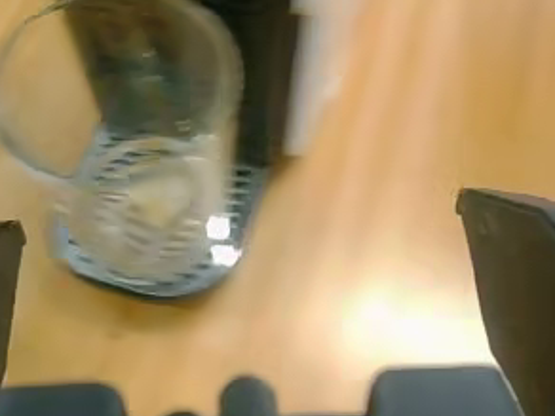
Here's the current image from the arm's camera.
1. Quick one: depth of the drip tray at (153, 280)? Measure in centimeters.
22.3 centimeters.
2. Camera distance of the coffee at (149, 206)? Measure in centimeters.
17.4 centimeters.
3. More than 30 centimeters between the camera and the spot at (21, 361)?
No.
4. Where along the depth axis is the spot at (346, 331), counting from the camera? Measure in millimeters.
248 millimeters.
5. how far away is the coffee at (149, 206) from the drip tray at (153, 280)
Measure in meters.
0.058 meters.
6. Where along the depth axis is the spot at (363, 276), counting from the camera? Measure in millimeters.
261 millimeters.
